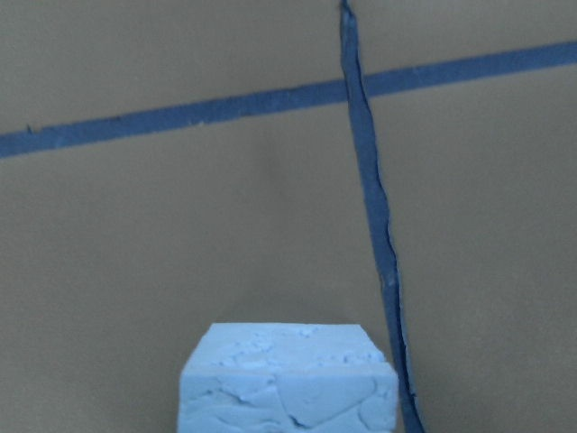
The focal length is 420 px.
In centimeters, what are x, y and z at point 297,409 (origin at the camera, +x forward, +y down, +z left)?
(12.2, 5.5, -0.2)

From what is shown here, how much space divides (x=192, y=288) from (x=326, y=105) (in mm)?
95

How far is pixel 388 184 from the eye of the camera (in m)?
0.17

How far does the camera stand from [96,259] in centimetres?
17.6

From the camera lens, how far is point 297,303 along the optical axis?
0.576 feet

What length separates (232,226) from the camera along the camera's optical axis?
6.90 inches

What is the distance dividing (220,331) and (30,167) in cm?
10.6

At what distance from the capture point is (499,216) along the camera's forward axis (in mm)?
175

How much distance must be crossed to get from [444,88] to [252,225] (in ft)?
0.32

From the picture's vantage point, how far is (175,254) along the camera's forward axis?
0.17m

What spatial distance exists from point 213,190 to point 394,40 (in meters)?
0.10

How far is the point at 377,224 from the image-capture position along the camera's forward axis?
6.94 inches

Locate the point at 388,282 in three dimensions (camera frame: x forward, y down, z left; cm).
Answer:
(17.6, 2.7, -4.2)

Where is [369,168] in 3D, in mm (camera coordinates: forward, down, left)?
(176, -21, -34)

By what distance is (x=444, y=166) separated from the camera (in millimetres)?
175

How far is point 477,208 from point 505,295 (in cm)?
3.8

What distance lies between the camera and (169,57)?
0.572 feet

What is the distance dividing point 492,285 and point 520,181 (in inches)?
1.77
